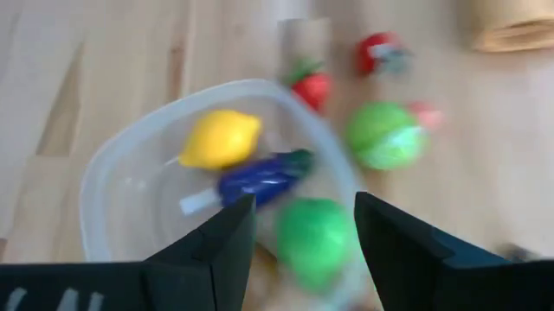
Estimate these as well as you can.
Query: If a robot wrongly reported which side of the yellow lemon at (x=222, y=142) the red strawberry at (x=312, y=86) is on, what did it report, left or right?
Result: left
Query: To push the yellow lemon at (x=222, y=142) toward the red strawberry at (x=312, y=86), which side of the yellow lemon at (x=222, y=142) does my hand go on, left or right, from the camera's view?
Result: left
